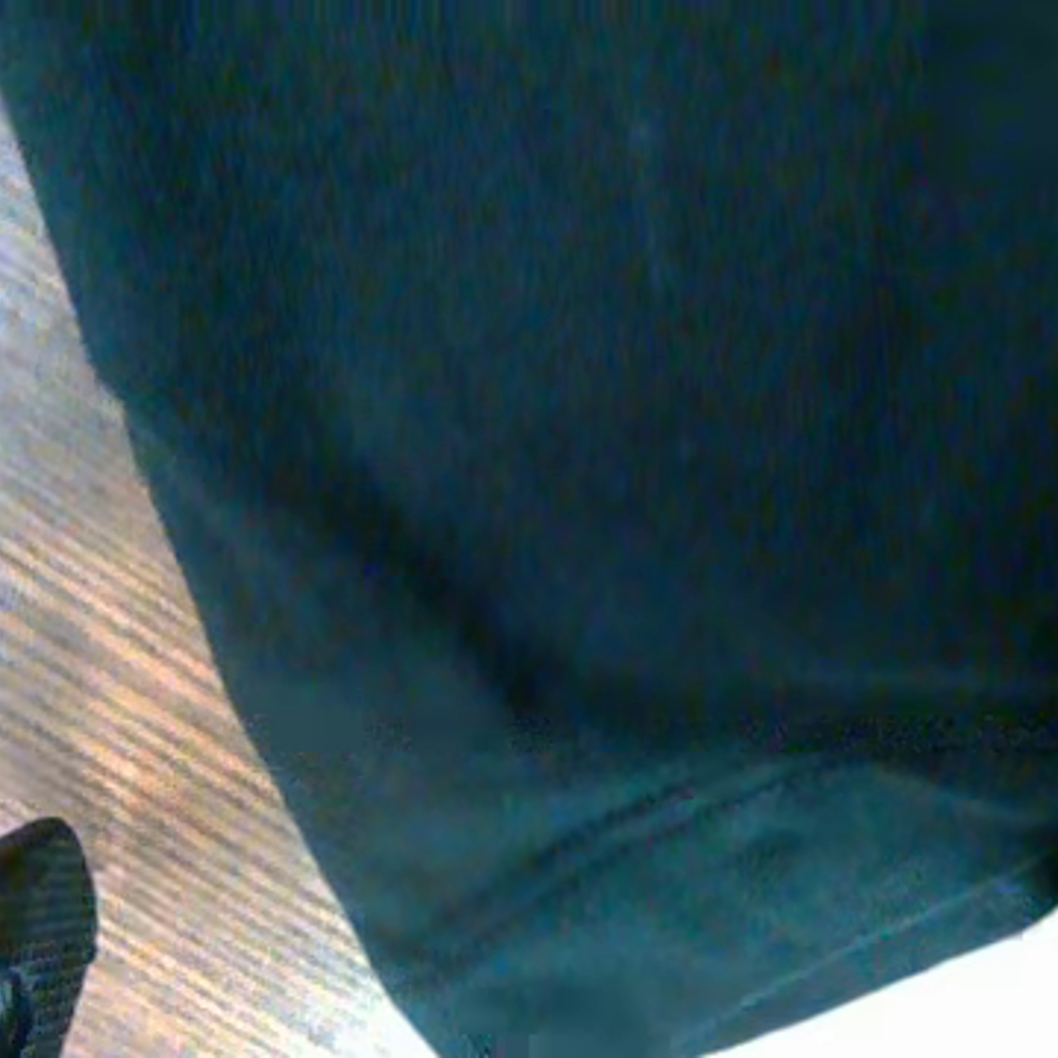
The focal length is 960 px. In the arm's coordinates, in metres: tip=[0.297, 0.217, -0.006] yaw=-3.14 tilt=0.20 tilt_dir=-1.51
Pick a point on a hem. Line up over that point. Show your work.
Hem: at (730, 853)
Where the gripper would land: (542, 857)
Offset right in the image ≈ 0.019 m
Offset up in the image ≈ 0.002 m
Image right, in the arm's axes = (cos(yaw), sin(yaw)) = (cos(-3.14), sin(-3.14)) = (-1.000, -0.002)
Image up, in the arm's axes = (-sin(yaw), cos(yaw)) = (0.002, -1.000)
Move = offset right * image right + offset up * image up = 0.019 * (-1.000, -0.002) + 0.002 * (0.002, -1.000) = (-0.019, -0.002) m
New position = tip + move = (0.297, 0.217) + (-0.019, -0.002) = (0.278, 0.215) m
Length of the move = sqrt((-0.019)^2 + (-0.002)^2) = 0.019 m
Already lined up (within 0.02 m)? 0.019 < 0.02, so yes
